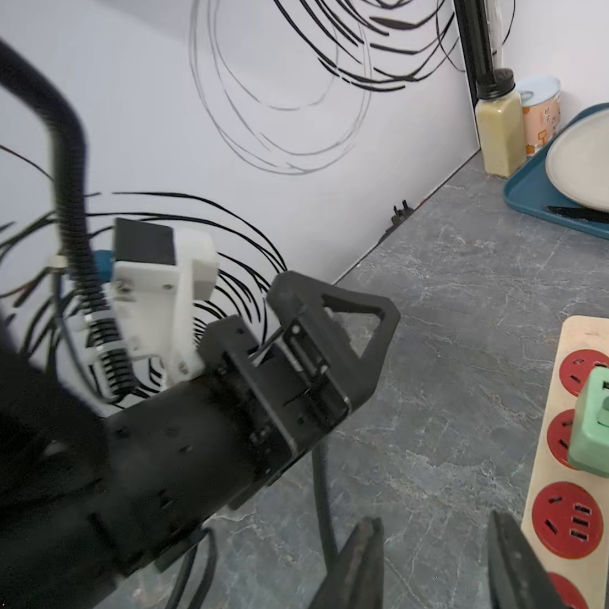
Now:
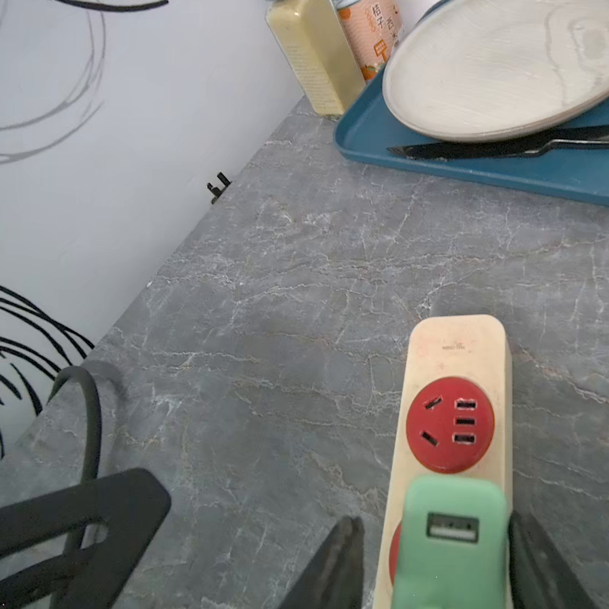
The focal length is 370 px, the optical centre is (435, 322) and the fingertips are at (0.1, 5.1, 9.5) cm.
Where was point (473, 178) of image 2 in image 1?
[607, 236]
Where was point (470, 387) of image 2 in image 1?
[603, 357]
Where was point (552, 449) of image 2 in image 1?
out of view
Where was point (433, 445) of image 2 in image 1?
[577, 383]
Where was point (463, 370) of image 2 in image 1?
[599, 347]
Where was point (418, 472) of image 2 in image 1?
[567, 396]
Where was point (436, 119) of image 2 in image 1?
[584, 192]
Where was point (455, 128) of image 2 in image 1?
[597, 201]
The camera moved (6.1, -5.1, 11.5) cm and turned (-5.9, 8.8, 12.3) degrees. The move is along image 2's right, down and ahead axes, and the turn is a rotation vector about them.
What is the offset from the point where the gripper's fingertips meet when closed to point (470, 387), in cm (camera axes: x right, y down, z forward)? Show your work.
In image 1: (603, 357)
Lens distortion: small
With the camera's turn undone = (603, 357) rotated by (5.9, -8.8, -12.3) degrees = (538, 289)
Shift in y = 289 - 387 = -98 px
Pixels from centre = 289 - 322 = -33 px
Depth = (focal length * move down - pixels from centre * move ahead) / shift = (370 * (-5.1) - (-33) * 11.5) / (-98) = (-1887 - (-379.5)) / (-98) = -1507.5 / (-98) = 15.4 cm
Right of the camera ≈ 1.5 cm
Down from the camera ≈ 2.5 cm
From the fingertips = (right, down, depth) - fingertips = (1.5, 2.5, 15.4) - (0.1, 5.1, 9.5) = (1.4, -2.6, 5.9) cm
If I closed now, would that point be between the fingertips? no
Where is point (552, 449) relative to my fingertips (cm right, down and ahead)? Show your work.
In image 1: out of view, so can't triangulate
Depth by eye ≈ 16.3 cm
Right of the camera ≈ 5.2 cm
Down from the camera ≈ 5.2 cm
From the fingertips = (right, down, depth) - fingertips = (5.2, 5.2, 16.3) - (0.1, 5.1, 9.5) = (5.1, 0.1, 6.8) cm
If I closed now, would that point be between the fingertips? no
